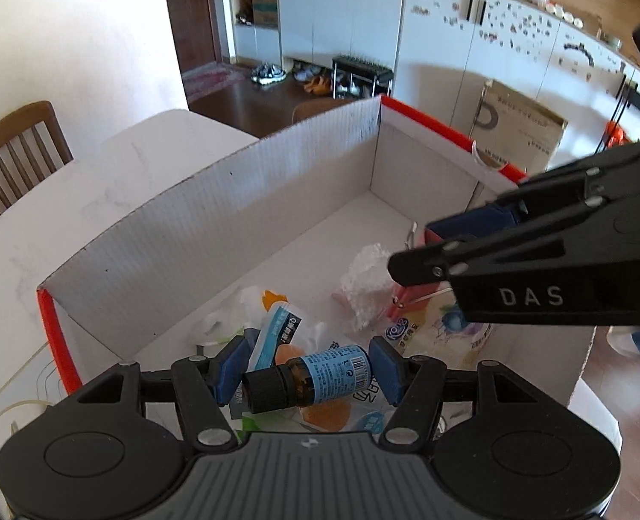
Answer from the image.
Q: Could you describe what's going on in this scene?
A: A black gripper with blue pads is holding a small bottle above an open cardboard box that contains packets and crumpled plastic. The box rests on a pale table in a room with a wooden chair. White cabinets and some shoes can be seen in the background.
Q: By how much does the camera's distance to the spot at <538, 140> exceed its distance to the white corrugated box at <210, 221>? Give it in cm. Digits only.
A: 93.9
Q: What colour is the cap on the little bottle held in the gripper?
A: The bottle's cap is black.
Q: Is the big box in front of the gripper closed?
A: No, the box is open at the top.
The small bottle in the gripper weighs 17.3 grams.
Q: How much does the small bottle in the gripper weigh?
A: The small bottle weighs 17.3 grams.
